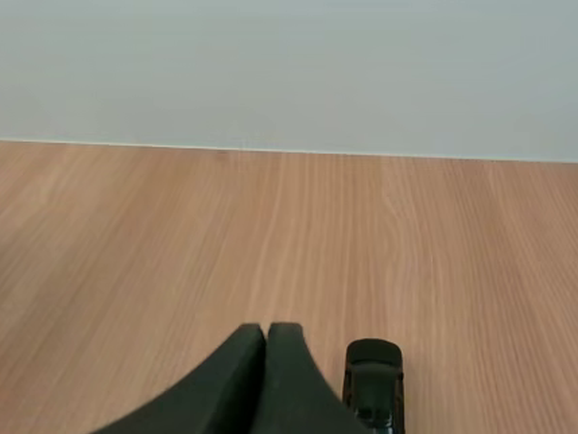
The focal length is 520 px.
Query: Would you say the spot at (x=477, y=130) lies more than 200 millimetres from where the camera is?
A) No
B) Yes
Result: B
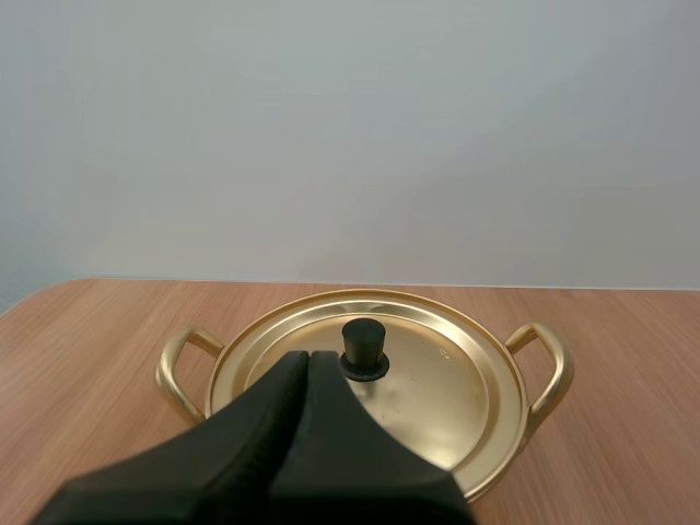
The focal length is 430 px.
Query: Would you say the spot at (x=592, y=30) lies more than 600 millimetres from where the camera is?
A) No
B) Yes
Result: A
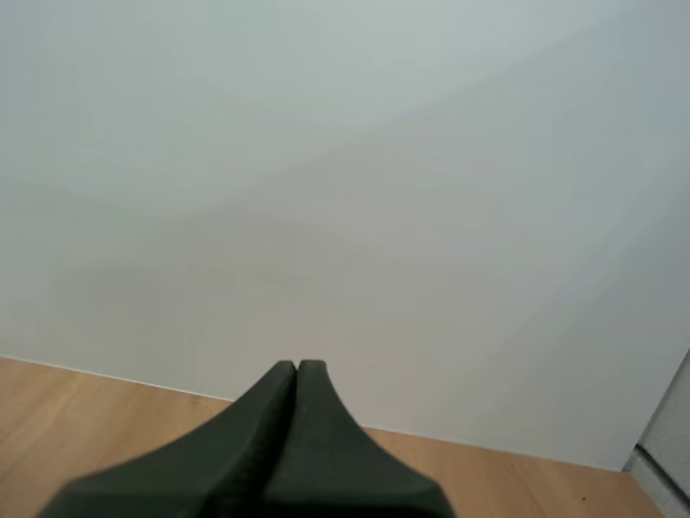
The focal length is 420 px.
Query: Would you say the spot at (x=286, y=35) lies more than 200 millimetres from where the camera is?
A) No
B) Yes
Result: B
